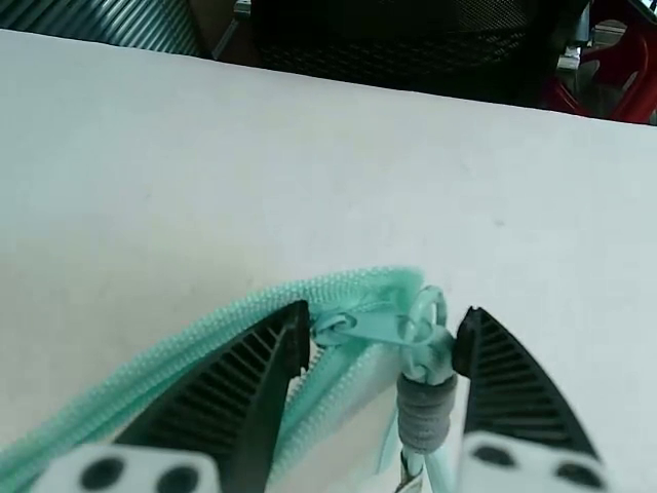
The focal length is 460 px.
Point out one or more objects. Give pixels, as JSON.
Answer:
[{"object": "pouch", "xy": [349, 291]}]

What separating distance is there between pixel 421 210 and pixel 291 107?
0.130m

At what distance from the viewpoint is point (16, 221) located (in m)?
0.325

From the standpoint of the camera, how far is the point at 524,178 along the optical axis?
337 millimetres

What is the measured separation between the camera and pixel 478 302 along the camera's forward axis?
30.4 cm

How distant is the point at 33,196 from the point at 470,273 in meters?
0.312

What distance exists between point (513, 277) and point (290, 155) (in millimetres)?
180

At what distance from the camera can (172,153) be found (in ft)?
1.127

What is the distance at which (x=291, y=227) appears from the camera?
322 mm

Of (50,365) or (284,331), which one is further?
(50,365)

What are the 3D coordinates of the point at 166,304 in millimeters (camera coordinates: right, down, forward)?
(-112, 38, 302)

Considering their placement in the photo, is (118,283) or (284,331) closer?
(284,331)

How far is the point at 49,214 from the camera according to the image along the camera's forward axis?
1.070 ft

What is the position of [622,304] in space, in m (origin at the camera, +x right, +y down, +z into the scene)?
(0.186, 0.038, 0.304)

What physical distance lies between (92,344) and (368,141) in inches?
9.17

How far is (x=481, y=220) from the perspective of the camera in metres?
0.325

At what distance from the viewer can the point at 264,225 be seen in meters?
0.323
